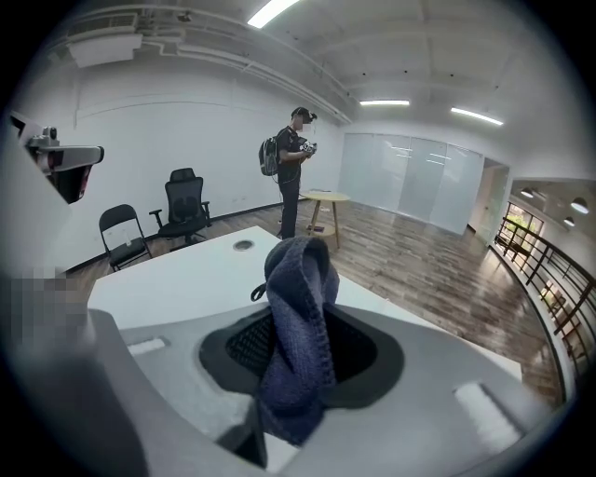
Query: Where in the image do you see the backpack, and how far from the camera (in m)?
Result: (268, 157), 1.24 m
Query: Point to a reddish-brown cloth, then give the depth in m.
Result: I don't see any reddish-brown cloth in this image.
